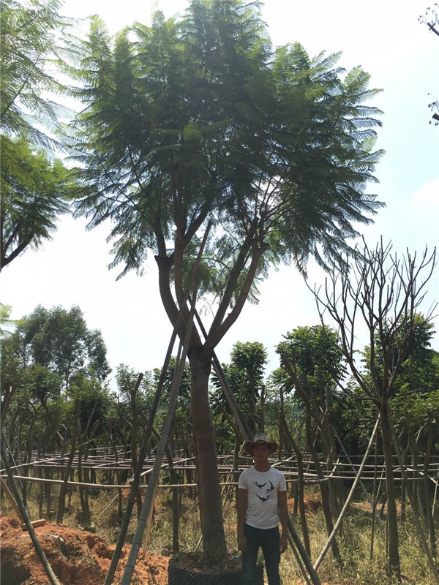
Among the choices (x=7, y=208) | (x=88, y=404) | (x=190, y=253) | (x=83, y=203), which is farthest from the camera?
(x=88, y=404)

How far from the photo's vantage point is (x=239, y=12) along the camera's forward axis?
5375mm

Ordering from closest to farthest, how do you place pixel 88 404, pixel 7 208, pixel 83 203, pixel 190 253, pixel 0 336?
pixel 7 208
pixel 83 203
pixel 190 253
pixel 0 336
pixel 88 404

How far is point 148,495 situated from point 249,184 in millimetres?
3418

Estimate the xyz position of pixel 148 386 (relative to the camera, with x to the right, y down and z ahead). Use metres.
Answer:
(-3.13, 4.17, 20.67)

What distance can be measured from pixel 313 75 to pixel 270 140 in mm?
1112

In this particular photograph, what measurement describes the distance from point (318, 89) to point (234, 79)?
3.13 feet

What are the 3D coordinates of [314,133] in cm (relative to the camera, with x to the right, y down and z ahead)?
(115, -191, 560)

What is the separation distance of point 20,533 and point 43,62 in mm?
5153

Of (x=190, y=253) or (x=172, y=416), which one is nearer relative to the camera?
(x=172, y=416)

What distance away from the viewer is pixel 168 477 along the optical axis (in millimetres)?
12789

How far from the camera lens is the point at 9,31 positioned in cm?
401

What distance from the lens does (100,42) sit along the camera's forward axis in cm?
517

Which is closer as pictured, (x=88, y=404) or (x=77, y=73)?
(x=77, y=73)

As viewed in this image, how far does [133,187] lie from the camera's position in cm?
629

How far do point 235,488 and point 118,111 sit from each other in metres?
8.04

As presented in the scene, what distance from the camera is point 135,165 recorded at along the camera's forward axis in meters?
5.50

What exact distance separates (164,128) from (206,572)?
4657 mm

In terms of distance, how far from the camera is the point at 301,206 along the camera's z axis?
5.90 meters

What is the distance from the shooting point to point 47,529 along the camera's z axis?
5.57 metres

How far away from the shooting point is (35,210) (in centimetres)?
630

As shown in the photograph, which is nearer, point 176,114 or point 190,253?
point 176,114

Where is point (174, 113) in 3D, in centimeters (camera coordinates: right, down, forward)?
(-51, -205, 534)
